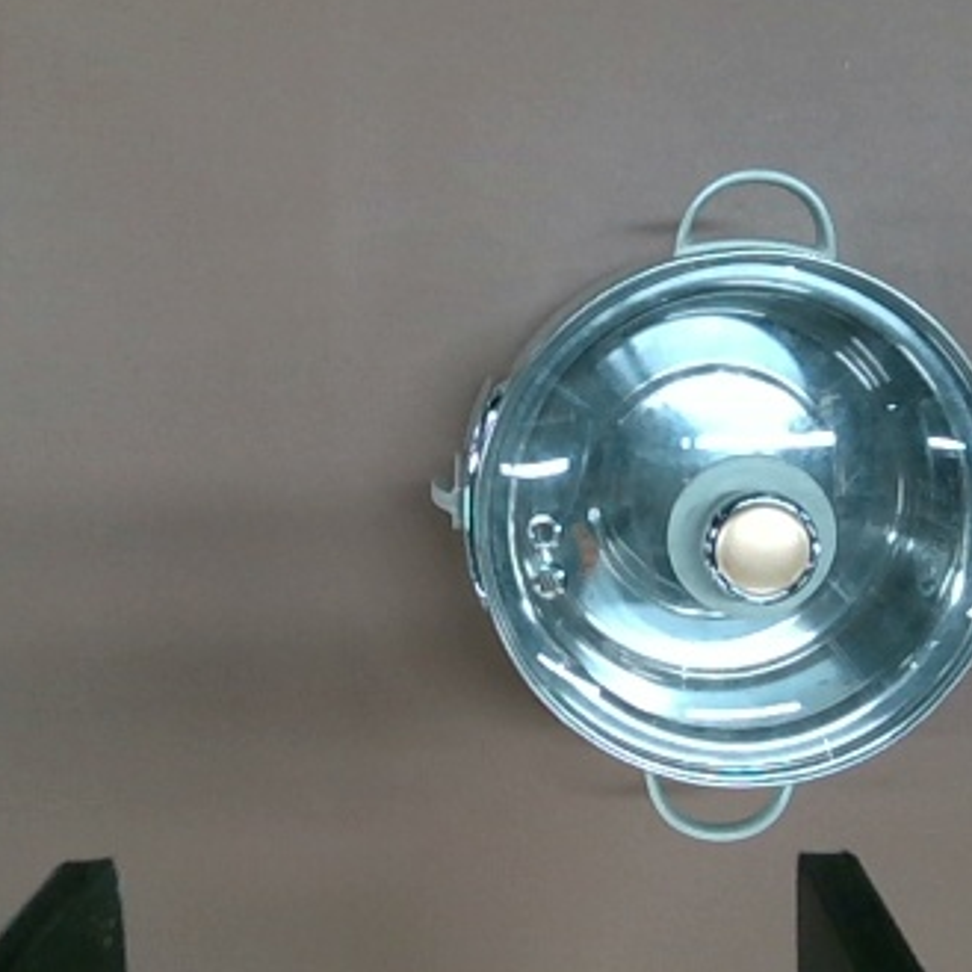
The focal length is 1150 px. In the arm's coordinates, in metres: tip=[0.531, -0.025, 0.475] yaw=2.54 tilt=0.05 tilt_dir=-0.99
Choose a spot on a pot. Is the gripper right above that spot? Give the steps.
Pot: pixel (728, 497)
Spot straight below the gripper: (544, 507)
Gap right in the picture ≈ 0.077 m
Gap up in the picture ≈ 0.014 m
Picture right, in the arm's axes = (cos(yaw), sin(yaw)) = (cos(2.54), sin(2.54)) = (-0.824, 0.566)
Picture up, in the arm's axes = (-sin(yaw), cos(yaw)) = (-0.566, -0.824)
Move = gap right · picture right + gap up · picture up = 0.077 · (-0.824, 0.566) + 0.014 · (-0.566, -0.824) = (-0.071, 0.032) m
Target = tip + move = (0.531, -0.025) + (-0.071, 0.032) = (0.460, 0.007) m
Length of the move = √((-0.071)² + 0.032²) = 0.078 m
Lined up (within 0.02 m)? 0.078 ≥ 0.02, so no
